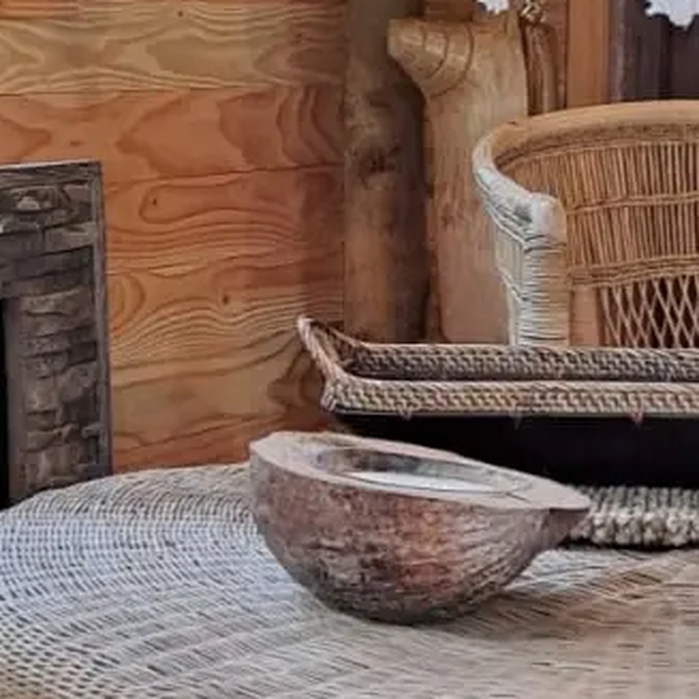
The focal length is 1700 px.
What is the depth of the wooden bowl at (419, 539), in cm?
102.5
